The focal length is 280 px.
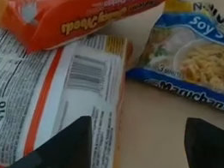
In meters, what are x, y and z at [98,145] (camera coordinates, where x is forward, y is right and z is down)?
(0.164, -0.008, 0.036)

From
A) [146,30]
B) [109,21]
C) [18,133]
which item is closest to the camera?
[18,133]

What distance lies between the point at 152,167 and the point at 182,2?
0.15 meters

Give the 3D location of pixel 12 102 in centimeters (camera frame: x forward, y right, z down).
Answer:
(17.1, -6.1, 1.1)

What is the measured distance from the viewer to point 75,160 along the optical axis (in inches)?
3.08

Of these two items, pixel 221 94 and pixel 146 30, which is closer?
pixel 221 94

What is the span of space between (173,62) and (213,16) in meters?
0.06

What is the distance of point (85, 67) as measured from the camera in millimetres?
197

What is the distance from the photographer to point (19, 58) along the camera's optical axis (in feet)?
0.64

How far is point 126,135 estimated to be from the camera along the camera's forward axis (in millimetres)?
212

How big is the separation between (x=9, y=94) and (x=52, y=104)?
0.03 meters

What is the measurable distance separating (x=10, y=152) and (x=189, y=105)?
0.15 m

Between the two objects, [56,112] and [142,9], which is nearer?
[56,112]

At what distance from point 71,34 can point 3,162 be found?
0.10m

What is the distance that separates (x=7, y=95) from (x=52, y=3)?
0.07 meters

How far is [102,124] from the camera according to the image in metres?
0.17

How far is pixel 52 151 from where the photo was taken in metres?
0.07

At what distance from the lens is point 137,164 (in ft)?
0.66

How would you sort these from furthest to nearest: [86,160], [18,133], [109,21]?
[109,21] > [18,133] > [86,160]

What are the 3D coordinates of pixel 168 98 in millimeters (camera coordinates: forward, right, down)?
(242, 49, 12)

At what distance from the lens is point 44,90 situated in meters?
0.18

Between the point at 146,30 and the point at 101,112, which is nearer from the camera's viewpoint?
the point at 101,112

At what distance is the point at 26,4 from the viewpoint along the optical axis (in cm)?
19.4
